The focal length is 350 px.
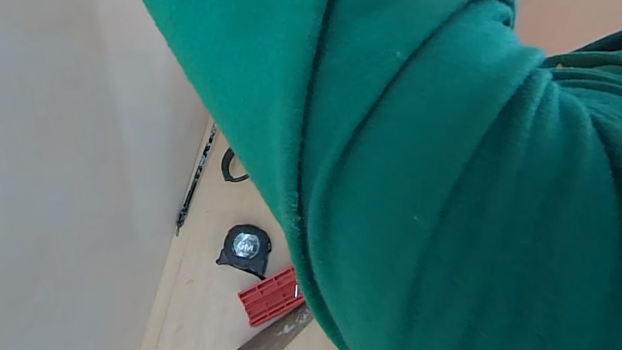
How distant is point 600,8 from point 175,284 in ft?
2.383

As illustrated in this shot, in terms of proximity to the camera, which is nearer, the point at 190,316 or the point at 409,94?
the point at 409,94

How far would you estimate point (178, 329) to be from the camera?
1.603 feet

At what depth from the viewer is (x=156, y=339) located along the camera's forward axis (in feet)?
1.578

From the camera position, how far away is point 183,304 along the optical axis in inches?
19.75

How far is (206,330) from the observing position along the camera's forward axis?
0.491m

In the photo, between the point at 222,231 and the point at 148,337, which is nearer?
the point at 148,337

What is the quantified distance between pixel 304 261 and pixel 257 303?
432 mm

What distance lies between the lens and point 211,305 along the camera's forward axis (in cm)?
50.6

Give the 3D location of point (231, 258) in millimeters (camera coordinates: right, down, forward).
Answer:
(-113, 119, 504)

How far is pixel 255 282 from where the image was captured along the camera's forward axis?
510 millimetres

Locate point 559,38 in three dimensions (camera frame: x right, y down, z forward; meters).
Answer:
(0.374, -0.206, 0.533)

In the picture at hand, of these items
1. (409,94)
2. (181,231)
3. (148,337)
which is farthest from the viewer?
(181,231)

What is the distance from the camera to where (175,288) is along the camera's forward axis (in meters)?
0.507

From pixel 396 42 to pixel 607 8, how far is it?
0.622 m

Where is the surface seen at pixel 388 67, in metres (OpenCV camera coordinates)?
(0.017, -0.023, 0.075)

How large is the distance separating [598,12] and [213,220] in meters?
0.645

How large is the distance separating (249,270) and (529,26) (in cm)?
56.7

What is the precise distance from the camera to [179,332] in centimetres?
48.6

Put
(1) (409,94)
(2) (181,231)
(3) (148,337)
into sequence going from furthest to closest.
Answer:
(2) (181,231) > (3) (148,337) > (1) (409,94)

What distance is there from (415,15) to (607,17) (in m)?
0.614

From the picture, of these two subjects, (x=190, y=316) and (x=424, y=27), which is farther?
(x=190, y=316)

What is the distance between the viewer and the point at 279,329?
0.477 m
